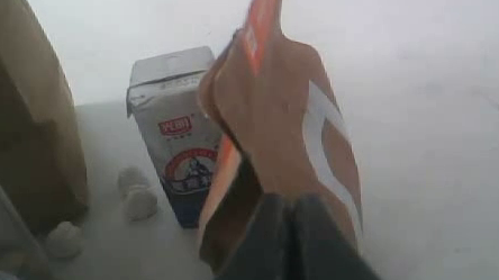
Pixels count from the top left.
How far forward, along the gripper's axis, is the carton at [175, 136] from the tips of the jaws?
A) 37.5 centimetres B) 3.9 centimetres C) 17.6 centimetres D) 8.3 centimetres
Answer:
C
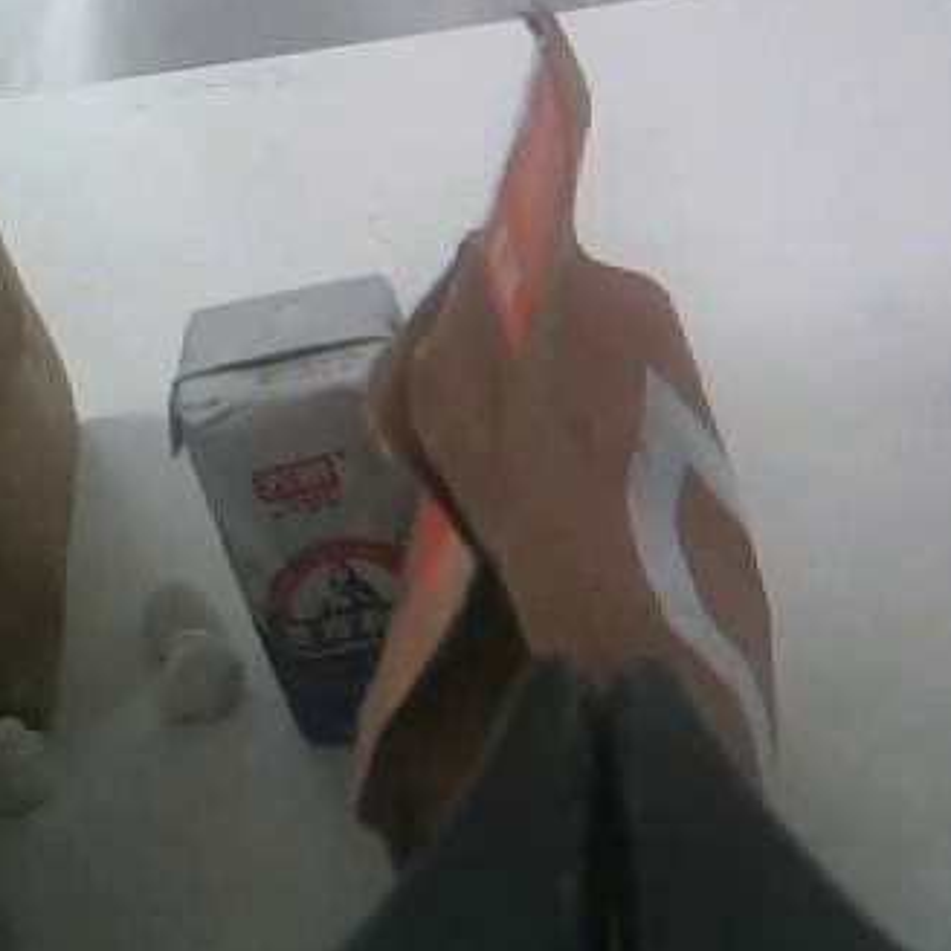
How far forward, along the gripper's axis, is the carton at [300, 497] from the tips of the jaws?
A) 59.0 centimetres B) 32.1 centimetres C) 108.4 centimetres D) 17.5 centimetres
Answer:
D
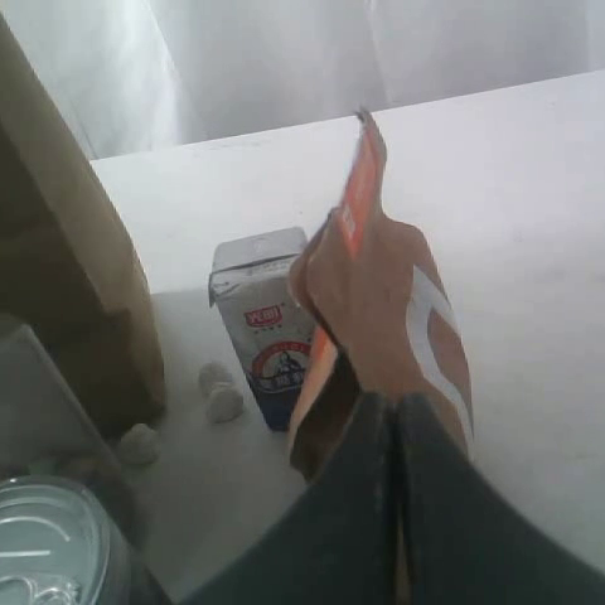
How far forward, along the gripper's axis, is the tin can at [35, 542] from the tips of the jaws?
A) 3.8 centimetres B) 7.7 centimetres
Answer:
A
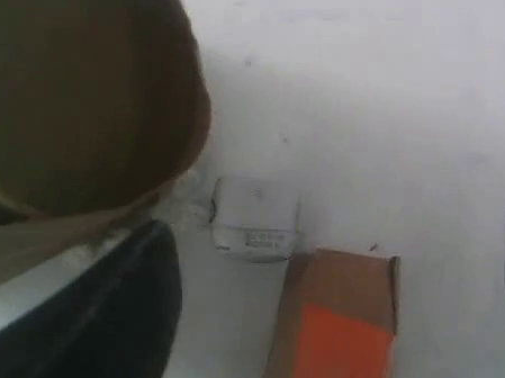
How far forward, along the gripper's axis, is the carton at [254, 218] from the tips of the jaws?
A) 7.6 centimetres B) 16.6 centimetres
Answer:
B
